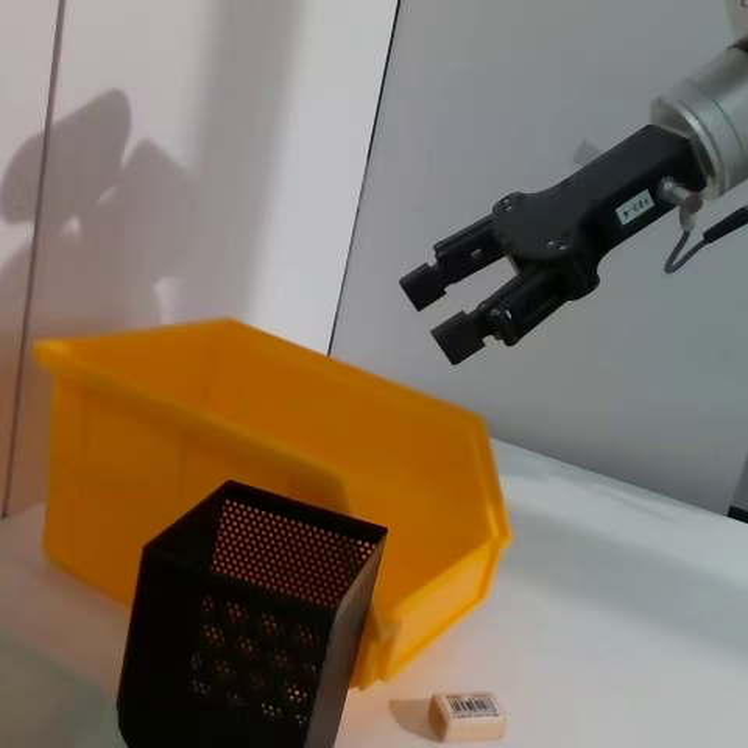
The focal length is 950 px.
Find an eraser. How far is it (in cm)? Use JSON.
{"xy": [462, 717], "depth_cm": 44.1}
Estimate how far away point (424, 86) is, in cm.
84.1
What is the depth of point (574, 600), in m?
0.60
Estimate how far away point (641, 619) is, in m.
0.60
